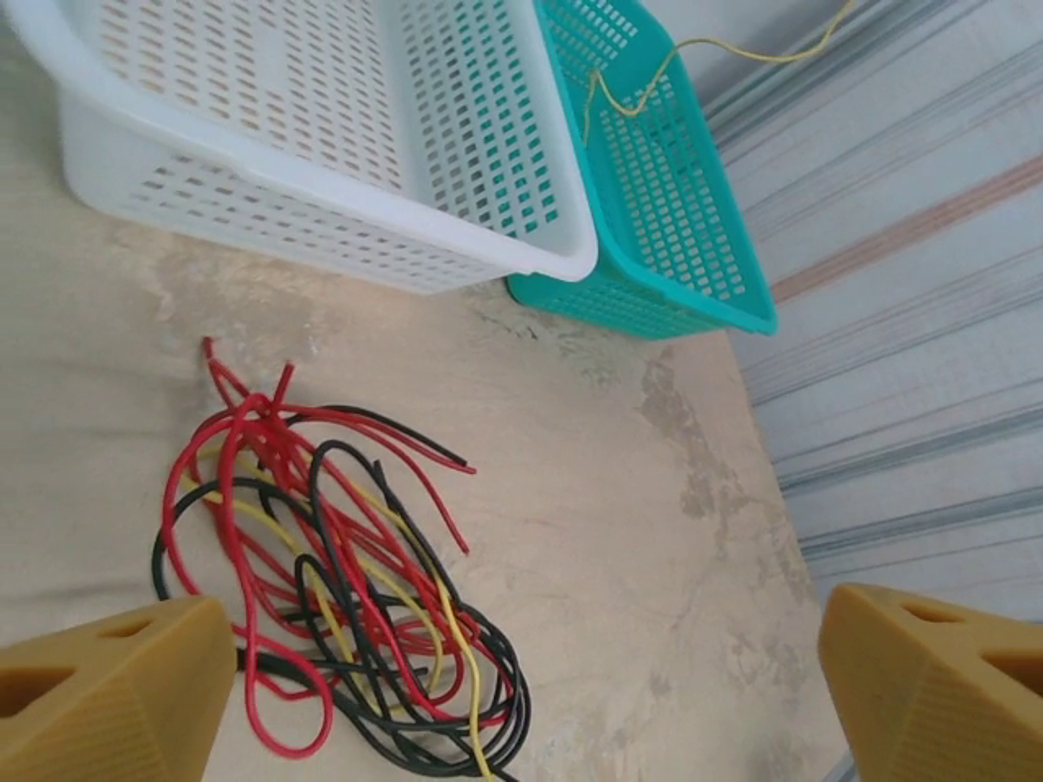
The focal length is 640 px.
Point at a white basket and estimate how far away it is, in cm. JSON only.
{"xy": [375, 139], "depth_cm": 40.7}
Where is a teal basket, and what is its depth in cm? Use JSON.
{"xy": [690, 237], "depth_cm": 59.5}
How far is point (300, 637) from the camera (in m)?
0.26
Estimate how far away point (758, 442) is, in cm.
69.4
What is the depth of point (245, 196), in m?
0.25
